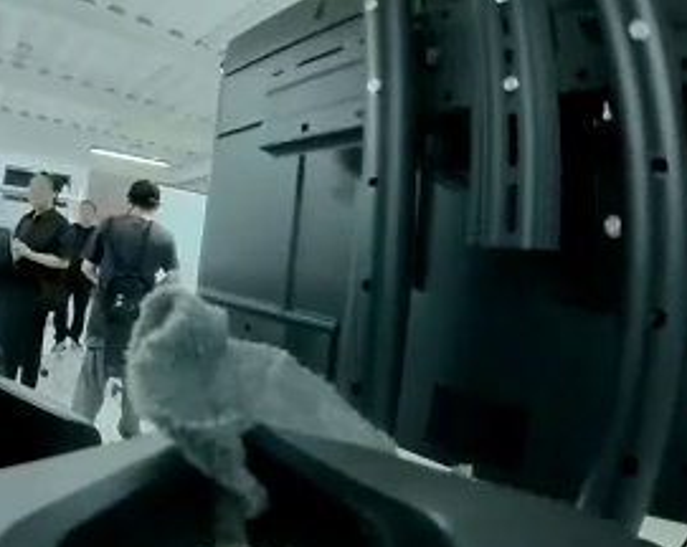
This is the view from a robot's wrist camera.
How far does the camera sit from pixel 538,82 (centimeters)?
30.5 cm

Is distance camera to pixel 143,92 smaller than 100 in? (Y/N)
N

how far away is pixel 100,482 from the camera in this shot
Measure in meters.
0.062 m

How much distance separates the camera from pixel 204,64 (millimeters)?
2784 mm

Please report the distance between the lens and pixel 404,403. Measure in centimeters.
43.2 cm

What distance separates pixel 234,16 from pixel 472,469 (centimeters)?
294.5 cm

